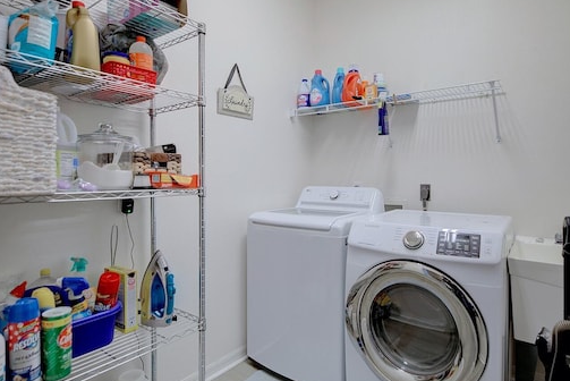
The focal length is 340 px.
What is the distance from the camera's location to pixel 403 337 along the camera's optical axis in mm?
1582

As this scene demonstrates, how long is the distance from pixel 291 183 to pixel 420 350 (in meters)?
1.41

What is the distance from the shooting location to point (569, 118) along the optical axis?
1703mm

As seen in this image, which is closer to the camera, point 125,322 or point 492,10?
point 125,322

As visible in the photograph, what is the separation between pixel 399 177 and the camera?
2297 mm

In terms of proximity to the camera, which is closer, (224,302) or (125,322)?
(125,322)

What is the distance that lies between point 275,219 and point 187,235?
475 millimetres

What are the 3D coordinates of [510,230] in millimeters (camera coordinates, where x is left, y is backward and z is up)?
(-1132, -1644, -201)

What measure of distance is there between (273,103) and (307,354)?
159 cm

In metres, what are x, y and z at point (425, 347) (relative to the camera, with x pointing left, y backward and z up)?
(-0.64, -1.54, -0.71)

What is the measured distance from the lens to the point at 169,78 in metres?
1.68

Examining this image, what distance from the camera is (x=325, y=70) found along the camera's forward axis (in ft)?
8.81

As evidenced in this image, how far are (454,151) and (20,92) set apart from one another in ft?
6.93

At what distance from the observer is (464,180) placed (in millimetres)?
2047

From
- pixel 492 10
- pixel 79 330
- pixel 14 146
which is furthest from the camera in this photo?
pixel 492 10

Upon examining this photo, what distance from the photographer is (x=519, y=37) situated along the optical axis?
5.99 feet

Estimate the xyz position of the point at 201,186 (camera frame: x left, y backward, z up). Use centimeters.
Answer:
(34, -139, 2)

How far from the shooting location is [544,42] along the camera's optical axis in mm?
1755

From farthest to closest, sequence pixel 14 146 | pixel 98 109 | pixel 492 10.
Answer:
pixel 492 10
pixel 98 109
pixel 14 146

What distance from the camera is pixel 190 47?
1749 mm

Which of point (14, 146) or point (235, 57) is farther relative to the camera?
point (235, 57)

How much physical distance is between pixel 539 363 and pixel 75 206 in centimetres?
241

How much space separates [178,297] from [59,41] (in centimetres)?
123
